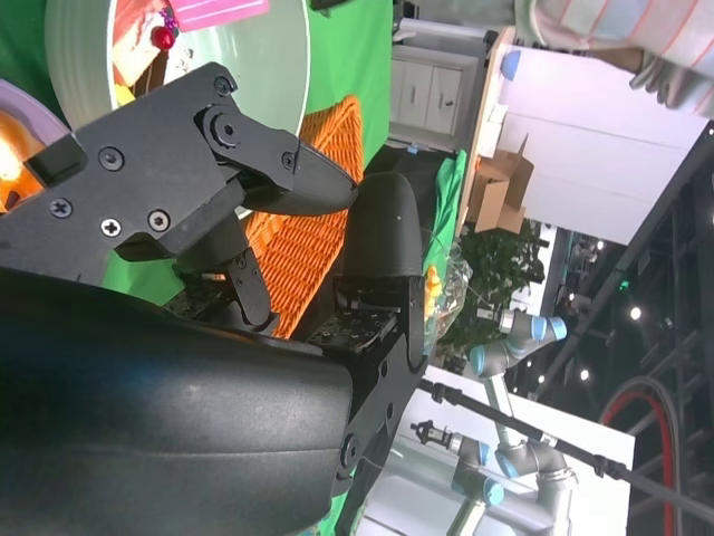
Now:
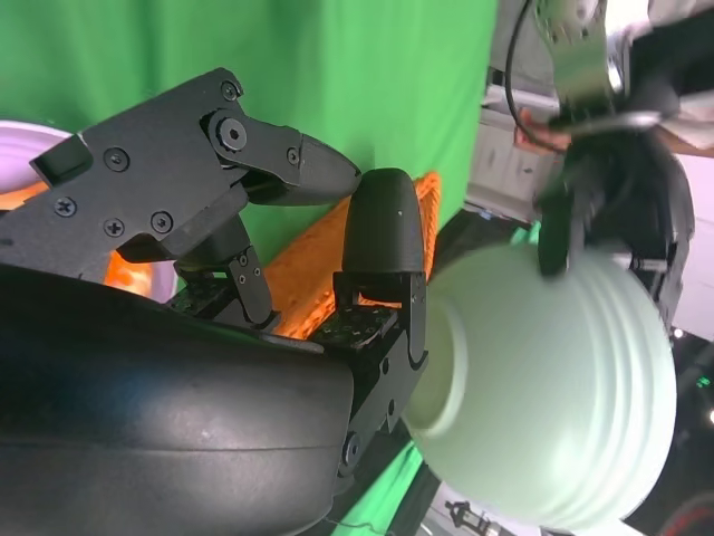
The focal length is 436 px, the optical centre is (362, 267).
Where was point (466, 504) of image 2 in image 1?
[430, 422]
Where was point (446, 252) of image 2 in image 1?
hidden
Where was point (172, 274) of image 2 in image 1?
hidden
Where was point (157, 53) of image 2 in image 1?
out of view
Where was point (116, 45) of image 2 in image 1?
out of view
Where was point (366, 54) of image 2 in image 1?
out of view
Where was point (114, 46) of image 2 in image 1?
out of view
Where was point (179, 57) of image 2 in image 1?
out of view
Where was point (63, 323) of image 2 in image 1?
on the gripper
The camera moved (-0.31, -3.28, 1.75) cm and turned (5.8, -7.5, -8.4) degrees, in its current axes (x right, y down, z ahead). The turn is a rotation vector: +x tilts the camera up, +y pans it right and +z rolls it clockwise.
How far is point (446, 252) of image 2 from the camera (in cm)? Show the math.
Same point in image 1: hidden, so can't triangulate
Depth by eye ≈ 128.1 cm
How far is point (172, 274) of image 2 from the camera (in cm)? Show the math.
Same point in image 1: hidden, so can't triangulate
Depth by eye ≈ 29.5 cm
